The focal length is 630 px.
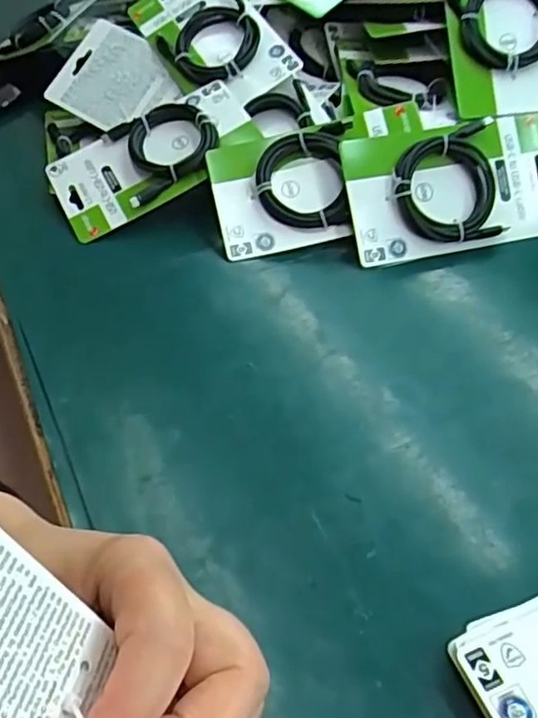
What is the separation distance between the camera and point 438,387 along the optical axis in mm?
415

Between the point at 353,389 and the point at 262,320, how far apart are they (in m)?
0.09

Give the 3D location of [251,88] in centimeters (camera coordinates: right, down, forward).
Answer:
(-1.6, -24.1, 56.7)

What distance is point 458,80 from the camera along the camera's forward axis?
0.55 meters

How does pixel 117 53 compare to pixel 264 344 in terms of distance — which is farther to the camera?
pixel 117 53

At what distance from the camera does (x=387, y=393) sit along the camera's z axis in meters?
0.41

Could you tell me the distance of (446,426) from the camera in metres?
0.40

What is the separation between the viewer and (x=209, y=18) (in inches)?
24.66

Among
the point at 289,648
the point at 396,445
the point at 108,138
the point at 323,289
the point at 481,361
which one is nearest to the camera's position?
the point at 289,648

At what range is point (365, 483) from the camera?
0.37 m

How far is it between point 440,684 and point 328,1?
615 mm

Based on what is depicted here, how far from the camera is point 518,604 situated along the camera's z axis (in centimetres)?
31.4

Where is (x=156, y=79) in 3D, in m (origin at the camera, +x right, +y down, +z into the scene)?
(-0.108, -0.267, 0.605)

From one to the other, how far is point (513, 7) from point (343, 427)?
0.42 m

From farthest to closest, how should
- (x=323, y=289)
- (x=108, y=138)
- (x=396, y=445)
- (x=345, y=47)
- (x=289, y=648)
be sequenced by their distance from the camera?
(x=345, y=47) > (x=108, y=138) > (x=323, y=289) > (x=396, y=445) > (x=289, y=648)

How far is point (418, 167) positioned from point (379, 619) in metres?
0.35

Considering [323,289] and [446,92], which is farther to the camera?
[446,92]

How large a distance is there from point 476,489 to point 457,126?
0.31m

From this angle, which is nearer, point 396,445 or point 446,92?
point 396,445

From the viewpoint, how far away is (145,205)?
20.82 inches

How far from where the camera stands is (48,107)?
665 mm

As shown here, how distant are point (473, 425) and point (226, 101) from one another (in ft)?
1.18

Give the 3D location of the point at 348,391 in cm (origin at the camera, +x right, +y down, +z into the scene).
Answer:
(5.2, 2.1, 41.1)
